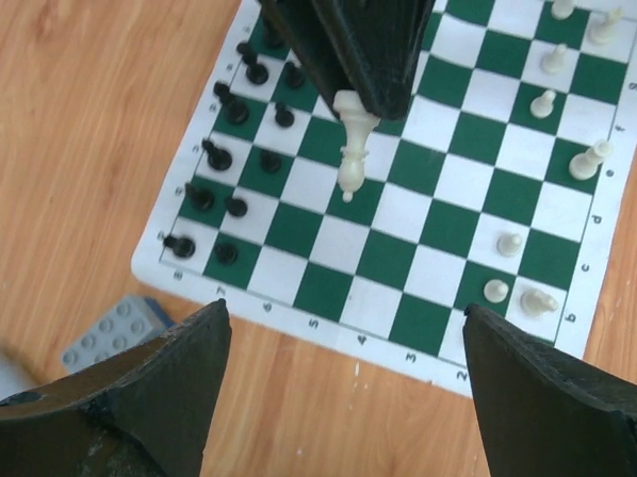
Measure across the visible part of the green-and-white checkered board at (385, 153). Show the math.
True size ≈ 33.3 cm
Opposite edges: (198, 106), (617, 213)
Size in pixels = √((617 - 198)² + (213 - 106)²) = 432 px
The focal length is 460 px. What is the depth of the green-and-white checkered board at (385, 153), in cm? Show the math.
Distance from the camera = focal length · true size / size in pixels = 460 · 33.3 / 432 = 35.5 cm
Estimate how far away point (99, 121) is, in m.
0.381
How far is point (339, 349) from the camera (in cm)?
33.1
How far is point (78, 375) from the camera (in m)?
0.087
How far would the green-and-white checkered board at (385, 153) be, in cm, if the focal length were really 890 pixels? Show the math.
Distance from the camera = focal length · true size / size in pixels = 890 · 33.3 / 432 = 68.6 cm
